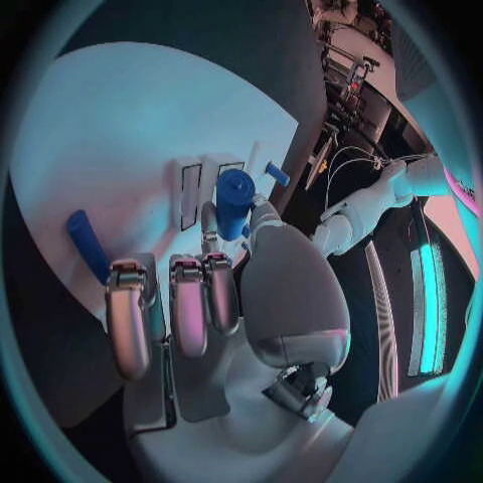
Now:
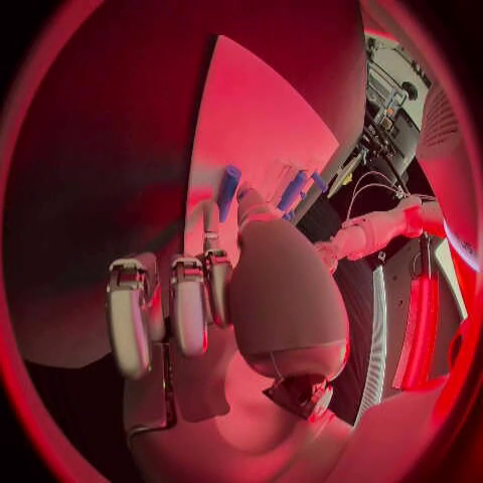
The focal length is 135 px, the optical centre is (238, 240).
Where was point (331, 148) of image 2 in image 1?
[287, 127]
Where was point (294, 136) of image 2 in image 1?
[193, 113]
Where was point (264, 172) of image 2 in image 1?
[157, 187]
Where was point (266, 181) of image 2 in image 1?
[172, 198]
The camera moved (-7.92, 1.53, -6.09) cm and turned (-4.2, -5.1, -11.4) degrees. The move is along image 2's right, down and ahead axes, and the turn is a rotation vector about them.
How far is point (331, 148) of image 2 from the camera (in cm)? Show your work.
Same point in image 1: (287, 127)
Lens distortion: too large to triangulate
Estimated depth ~ 25.4 cm
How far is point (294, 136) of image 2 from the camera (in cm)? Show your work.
Same point in image 1: (193, 113)
Lens distortion: too large to triangulate
Estimated depth ~ 13.9 cm
